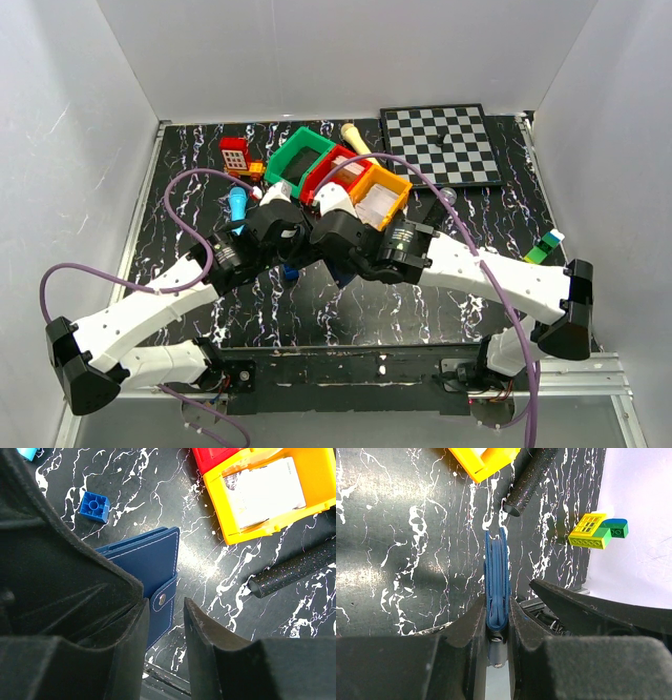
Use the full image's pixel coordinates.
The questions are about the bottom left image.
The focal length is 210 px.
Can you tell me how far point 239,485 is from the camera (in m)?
0.34

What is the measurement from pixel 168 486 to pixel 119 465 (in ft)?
0.28

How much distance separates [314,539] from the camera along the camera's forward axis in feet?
1.29

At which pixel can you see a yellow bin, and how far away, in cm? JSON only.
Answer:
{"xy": [315, 479], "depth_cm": 33.2}

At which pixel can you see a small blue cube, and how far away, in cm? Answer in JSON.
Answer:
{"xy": [94, 504], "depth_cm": 29.9}

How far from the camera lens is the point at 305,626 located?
40.4cm

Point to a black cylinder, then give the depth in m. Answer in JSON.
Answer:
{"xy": [294, 569], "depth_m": 0.351}

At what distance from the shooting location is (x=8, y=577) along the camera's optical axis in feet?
0.22

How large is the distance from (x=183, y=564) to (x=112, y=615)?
0.26 metres

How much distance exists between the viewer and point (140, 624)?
95 millimetres

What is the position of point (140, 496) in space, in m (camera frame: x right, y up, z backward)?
(-0.045, 0.133, -0.342)

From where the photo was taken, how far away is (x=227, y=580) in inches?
14.74

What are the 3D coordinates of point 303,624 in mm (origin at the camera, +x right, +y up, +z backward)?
(268, -96, -404)

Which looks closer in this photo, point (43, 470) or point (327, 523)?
point (43, 470)

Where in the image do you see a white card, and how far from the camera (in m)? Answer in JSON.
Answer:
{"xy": [264, 487], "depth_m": 0.350}

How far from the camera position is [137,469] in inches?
13.30

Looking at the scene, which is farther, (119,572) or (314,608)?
(314,608)

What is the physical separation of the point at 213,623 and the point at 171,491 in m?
0.30

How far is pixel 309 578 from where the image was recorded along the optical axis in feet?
1.30

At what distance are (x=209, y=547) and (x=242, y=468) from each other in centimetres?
14.0

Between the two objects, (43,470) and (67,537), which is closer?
(67,537)
